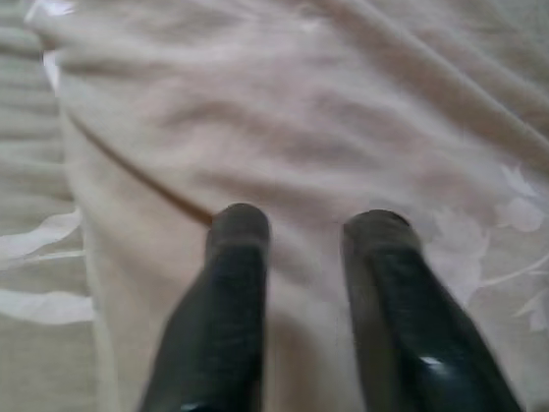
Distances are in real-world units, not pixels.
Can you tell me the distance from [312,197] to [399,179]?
0.043m

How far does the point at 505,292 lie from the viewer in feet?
0.540

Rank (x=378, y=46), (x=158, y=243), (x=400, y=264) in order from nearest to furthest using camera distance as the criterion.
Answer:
(x=400, y=264), (x=158, y=243), (x=378, y=46)

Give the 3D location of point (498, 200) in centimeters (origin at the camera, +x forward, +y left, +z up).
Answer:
(18.3, -10.5, 0.3)

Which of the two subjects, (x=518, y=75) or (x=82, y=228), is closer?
(x=82, y=228)

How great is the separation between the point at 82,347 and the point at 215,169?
3.15 inches

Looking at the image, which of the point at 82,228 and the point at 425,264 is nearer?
the point at 425,264

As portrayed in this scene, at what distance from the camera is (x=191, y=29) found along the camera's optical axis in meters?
0.177

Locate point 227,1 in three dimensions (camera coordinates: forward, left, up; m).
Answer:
(0.181, 0.022, 0.094)

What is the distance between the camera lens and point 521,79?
0.210 metres

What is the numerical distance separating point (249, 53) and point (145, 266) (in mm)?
103

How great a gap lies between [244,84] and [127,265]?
0.089m

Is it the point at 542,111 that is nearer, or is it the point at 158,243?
the point at 158,243

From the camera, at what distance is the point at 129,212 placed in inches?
6.02

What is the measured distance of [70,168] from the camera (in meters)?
0.161

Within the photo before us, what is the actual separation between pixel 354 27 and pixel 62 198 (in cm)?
15.3

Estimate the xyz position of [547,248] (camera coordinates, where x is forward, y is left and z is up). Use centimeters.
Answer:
(17.7, -12.5, -1.9)

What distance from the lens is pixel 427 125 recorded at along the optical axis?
0.615ft

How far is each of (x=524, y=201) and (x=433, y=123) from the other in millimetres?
57

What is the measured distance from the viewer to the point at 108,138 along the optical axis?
163 millimetres

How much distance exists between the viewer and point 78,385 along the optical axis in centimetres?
13.4

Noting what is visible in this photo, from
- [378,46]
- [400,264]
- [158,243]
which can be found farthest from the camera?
[378,46]

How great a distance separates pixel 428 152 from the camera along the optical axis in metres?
0.182
